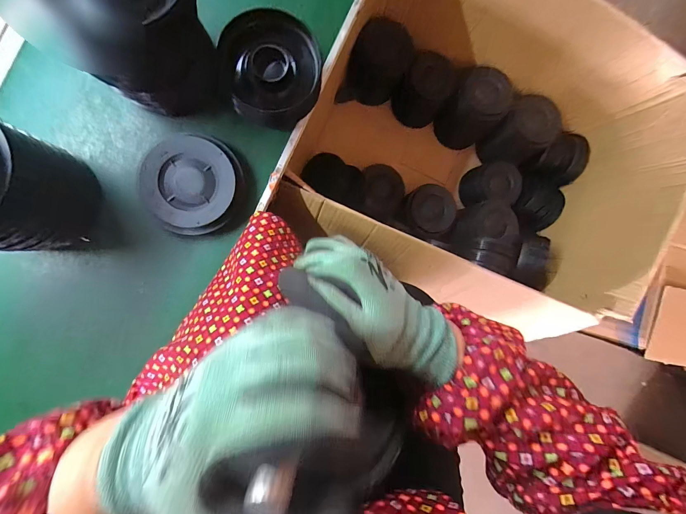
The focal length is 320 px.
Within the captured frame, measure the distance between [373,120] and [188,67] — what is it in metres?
0.55

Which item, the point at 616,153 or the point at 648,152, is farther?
the point at 616,153

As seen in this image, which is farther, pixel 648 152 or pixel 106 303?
pixel 648 152

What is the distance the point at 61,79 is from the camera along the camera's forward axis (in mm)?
390

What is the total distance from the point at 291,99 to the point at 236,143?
0.301 feet

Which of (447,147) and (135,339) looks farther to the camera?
(447,147)

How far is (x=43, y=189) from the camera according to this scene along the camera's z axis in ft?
1.01

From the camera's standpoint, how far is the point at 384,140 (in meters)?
0.85

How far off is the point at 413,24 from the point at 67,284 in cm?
79.3

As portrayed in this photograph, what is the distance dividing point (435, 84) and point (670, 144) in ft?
1.52

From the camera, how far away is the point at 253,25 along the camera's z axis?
0.37 metres

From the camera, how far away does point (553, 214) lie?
78.5cm

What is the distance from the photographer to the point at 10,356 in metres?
0.39

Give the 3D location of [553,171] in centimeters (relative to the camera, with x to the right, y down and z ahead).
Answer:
(50.5, -20.5, 76.8)

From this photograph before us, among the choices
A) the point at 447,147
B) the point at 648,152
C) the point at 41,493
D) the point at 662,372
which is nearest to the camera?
the point at 41,493

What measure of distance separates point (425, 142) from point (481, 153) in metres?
0.14

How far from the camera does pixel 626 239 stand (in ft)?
2.23

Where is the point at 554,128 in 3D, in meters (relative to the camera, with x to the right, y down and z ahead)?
(0.485, -0.293, 0.733)

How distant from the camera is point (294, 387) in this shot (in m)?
0.14

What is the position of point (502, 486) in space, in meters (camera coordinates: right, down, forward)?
(0.133, 0.193, 0.268)

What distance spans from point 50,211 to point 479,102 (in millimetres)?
748

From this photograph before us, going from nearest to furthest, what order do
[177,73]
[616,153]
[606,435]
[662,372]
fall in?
[606,435] → [177,73] → [616,153] → [662,372]

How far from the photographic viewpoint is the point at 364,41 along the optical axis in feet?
2.41
